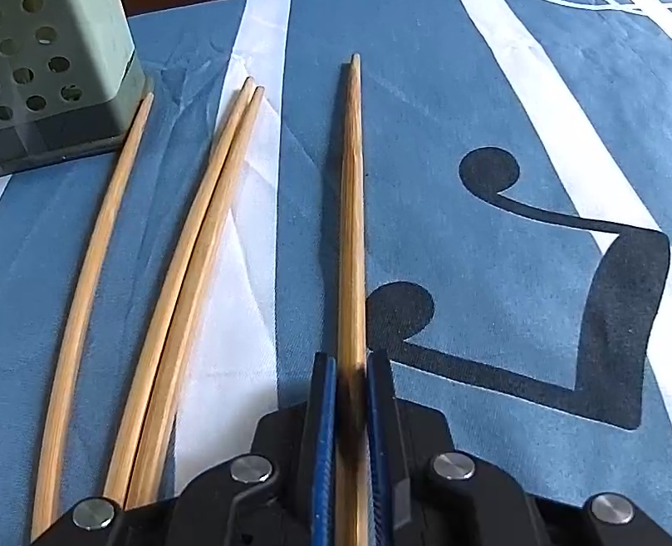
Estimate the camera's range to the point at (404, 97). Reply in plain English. The estimated depth of the point at (404, 97) from the camera is 210mm.
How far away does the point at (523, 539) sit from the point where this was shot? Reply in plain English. The point at (523, 539) has a depth from the camera of 63mm.
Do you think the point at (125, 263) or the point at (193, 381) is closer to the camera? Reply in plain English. In the depth comparison of the point at (125, 263) and the point at (193, 381), the closer one is the point at (193, 381).
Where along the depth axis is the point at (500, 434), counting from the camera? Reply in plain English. The distance between the lens and the point at (500, 434) is 120mm.
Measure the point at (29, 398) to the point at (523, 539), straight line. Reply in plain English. The distance of the point at (29, 398) from the point at (523, 539) is about 141mm.
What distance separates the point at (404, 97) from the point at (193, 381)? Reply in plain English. The estimated distance from the point at (193, 381) to the point at (404, 97) is 145mm.
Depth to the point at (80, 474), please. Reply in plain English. The camera is separated from the point at (80, 474) by 120mm.
